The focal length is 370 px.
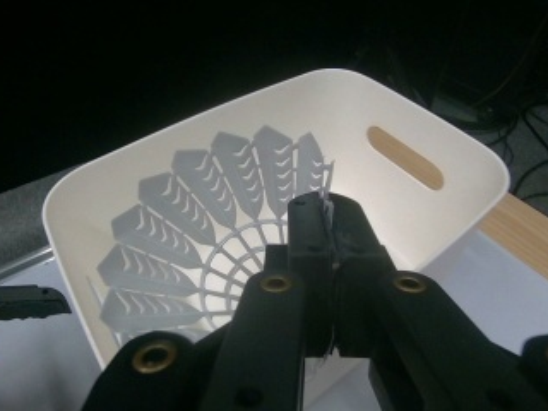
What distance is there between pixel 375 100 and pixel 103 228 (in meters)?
0.235

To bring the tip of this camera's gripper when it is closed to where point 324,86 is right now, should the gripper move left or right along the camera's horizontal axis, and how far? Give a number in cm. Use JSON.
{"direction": "right", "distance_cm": 3.2}

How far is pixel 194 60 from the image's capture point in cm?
117.5

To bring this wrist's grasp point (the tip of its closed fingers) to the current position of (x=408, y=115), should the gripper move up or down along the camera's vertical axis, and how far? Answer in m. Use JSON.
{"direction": "up", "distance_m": 0.076}

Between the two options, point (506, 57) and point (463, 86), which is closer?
point (506, 57)

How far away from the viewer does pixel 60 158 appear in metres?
1.148

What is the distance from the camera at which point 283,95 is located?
1.008 feet

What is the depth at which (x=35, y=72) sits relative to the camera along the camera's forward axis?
0.957 m

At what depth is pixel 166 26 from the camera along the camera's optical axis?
1.063m

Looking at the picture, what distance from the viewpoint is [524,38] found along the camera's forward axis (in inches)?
44.27

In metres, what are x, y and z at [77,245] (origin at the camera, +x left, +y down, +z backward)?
(0.128, 0.026, -0.246)

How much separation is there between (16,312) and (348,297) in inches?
8.27

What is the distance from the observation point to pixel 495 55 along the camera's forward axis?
1209mm

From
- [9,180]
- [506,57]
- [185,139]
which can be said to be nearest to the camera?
[185,139]

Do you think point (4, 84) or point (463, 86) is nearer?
point (4, 84)

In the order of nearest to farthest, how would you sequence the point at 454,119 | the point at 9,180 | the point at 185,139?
the point at 185,139 → the point at 9,180 → the point at 454,119

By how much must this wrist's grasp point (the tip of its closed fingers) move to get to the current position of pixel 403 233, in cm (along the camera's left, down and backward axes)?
(-10.8, 2.0, -22.9)

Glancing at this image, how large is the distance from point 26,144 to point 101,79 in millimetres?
281

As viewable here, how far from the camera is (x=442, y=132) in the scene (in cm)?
26.6

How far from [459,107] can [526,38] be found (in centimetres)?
41.1

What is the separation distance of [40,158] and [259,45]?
773mm

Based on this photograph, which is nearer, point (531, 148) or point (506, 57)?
point (506, 57)

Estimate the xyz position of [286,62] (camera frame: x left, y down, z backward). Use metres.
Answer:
(-0.048, -0.526, -1.365)

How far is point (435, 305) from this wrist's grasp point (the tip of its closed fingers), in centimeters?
5.2

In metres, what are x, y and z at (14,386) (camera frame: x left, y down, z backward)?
(0.205, 0.143, -0.297)

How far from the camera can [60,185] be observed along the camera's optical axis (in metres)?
0.232

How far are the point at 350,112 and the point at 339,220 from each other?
256mm
